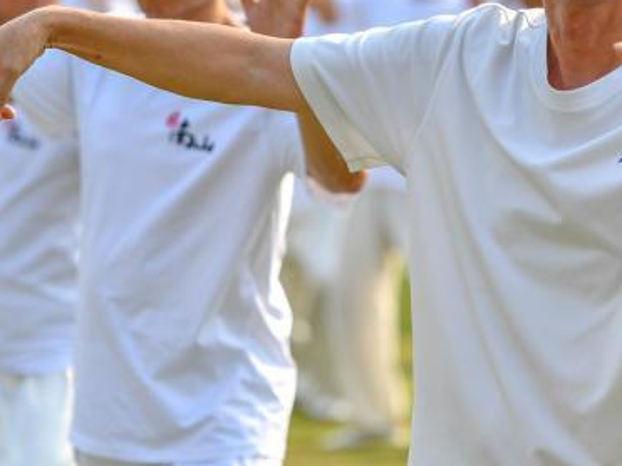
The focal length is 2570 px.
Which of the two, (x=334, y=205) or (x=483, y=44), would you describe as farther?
(x=334, y=205)

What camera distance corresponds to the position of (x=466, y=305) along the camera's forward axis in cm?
417

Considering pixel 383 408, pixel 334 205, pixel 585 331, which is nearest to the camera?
pixel 585 331

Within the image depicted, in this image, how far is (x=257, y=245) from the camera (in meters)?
5.72

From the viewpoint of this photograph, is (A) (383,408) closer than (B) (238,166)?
No

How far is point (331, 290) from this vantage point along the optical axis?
12593 millimetres

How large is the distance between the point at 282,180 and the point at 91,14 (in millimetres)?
1467

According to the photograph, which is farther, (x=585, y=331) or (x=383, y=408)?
(x=383, y=408)

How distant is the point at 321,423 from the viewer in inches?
510

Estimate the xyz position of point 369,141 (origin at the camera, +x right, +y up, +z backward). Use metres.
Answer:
(0.10, 0.15, -4.35)

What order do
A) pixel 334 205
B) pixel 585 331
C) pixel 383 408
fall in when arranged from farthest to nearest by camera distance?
pixel 383 408, pixel 334 205, pixel 585 331

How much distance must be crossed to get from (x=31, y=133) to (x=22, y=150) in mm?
71

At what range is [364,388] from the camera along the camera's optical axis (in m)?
12.2

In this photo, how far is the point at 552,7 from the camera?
4.10m

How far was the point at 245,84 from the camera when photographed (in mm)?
4317

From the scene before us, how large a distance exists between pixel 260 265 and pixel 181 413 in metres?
0.39

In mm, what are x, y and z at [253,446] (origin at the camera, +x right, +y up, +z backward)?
(-127, -476, -5730)

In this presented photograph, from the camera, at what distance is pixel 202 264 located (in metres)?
5.64

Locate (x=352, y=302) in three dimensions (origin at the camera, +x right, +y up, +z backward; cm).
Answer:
(20, -34, -1249)

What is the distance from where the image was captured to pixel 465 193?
13.6 feet

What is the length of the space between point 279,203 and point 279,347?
13.0 inches

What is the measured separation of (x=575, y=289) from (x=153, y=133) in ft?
6.00

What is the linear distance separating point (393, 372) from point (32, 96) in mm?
6482
